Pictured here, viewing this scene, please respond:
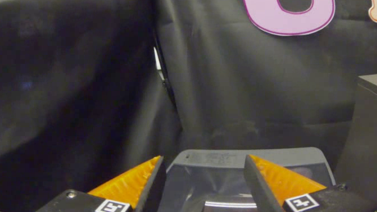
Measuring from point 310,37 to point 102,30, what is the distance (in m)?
0.409

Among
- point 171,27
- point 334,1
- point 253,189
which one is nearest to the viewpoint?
point 253,189

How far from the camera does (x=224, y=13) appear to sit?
12.94 inches

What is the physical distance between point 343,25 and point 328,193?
366mm

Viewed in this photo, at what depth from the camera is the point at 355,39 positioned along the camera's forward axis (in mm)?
232

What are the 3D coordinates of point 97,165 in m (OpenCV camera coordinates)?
(-0.197, 0.150, 0.346)

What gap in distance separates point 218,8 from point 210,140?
0.356 metres

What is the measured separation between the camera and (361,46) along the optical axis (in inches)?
9.12

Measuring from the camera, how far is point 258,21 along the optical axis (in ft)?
1.012

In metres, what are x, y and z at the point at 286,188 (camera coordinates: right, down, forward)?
(0.057, 0.060, 0.092)

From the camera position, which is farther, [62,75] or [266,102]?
[266,102]

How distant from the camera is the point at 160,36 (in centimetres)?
39.4

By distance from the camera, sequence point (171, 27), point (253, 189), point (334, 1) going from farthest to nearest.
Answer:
1. point (171, 27)
2. point (334, 1)
3. point (253, 189)

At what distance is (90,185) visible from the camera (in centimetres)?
32.7

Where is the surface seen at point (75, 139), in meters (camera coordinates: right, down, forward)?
(-0.214, 0.077, 0.300)

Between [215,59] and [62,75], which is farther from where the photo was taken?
[215,59]

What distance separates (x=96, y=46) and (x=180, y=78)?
0.656ft

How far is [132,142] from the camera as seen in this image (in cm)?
42.4

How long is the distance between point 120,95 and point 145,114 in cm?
8.2

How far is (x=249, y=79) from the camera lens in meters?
0.369

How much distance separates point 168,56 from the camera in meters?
0.403

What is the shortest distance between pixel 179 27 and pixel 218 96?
0.195 metres
